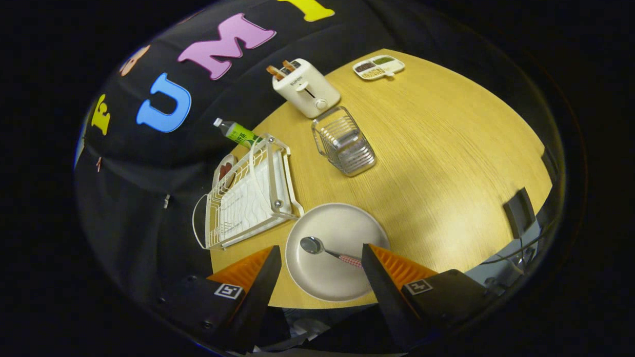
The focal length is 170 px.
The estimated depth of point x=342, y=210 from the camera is 10.8 inches.
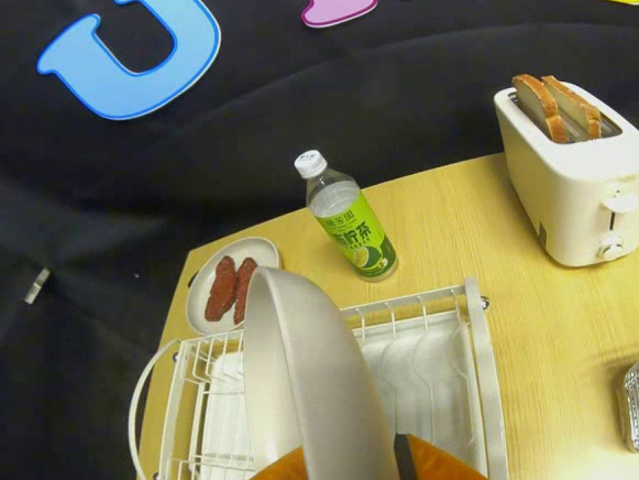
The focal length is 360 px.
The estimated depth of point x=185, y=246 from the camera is 33.8 inches.
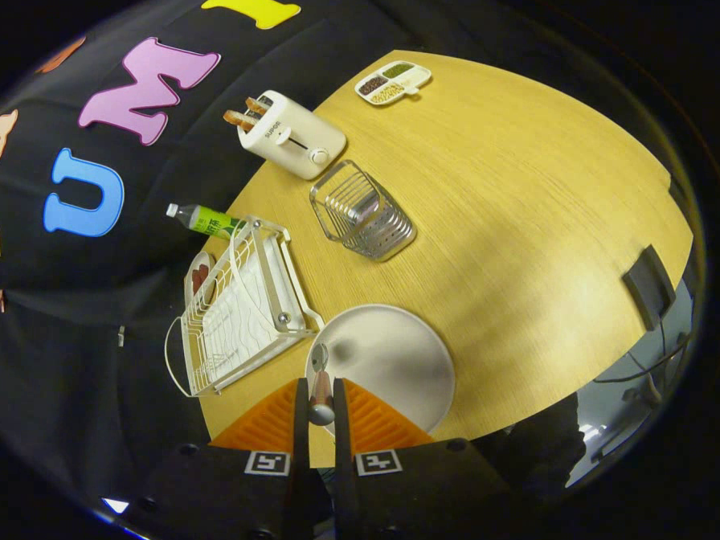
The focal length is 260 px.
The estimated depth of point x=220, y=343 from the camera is 20.4 inches.
